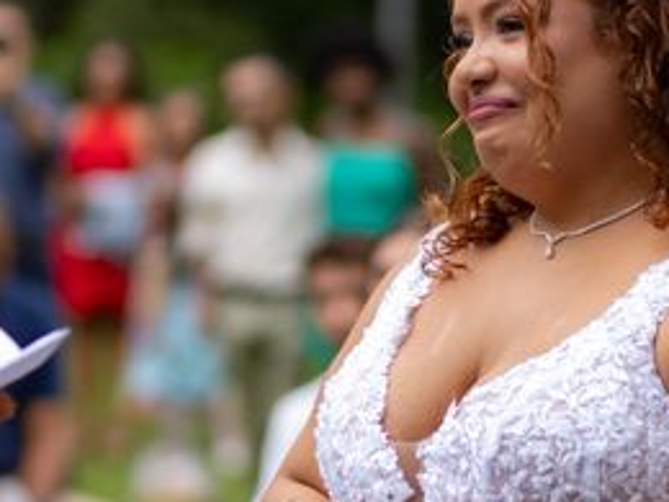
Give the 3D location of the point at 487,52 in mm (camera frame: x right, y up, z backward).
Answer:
(194, 251, -3594)

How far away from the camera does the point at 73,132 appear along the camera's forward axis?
17.0 metres

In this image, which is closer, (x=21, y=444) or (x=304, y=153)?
(x=21, y=444)

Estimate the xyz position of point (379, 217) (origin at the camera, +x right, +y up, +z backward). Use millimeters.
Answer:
(207, 154, -13039)

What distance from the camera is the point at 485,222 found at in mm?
3832

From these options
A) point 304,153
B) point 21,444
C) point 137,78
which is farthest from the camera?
point 137,78

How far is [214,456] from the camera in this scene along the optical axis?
15747 mm

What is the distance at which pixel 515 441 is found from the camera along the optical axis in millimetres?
3460

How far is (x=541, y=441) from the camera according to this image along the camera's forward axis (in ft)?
11.3

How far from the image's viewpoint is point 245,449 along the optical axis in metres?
14.9

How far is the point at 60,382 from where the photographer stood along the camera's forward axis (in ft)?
33.0

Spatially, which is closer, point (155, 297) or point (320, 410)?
point (320, 410)

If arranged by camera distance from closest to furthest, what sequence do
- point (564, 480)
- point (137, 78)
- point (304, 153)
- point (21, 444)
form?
1. point (564, 480)
2. point (21, 444)
3. point (304, 153)
4. point (137, 78)

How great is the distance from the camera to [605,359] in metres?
3.47

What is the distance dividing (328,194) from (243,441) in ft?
6.90

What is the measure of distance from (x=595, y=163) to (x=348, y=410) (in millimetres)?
456

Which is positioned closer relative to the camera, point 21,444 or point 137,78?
point 21,444

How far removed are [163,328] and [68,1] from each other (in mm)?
18513

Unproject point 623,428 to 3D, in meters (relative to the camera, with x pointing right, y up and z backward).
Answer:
(0.35, -0.21, -3.43)

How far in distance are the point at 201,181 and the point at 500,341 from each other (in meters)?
10.4

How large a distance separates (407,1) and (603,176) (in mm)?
25289

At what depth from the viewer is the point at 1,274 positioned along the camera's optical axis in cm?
957

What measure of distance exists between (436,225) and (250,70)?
9803 millimetres
